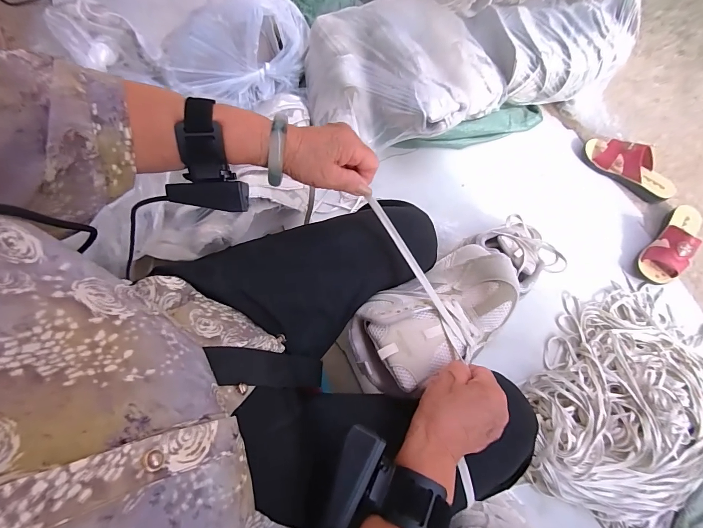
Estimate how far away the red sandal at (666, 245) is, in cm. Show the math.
Edge pixels: (698, 211), (647, 279)
Physical size ≈ 19.9 cm
Size in pixels = √((698 − 647)² + (279 − 211)²) = 85 px
Focal length ≈ 350 px
Depth = focal length × physical size ÷ size in pixels = 350 × 19.9 ÷ 85 = 81.9 cm
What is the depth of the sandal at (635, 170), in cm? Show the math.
Edge pixels: (589, 139), (675, 193)
Physical size ≈ 25.4 cm
Size in pixels = √((675 − 589)² + (193 − 139)²) = 102 px
Depth = focal length × physical size ÷ size in pixels = 350 × 25.4 ÷ 102 = 87.2 cm
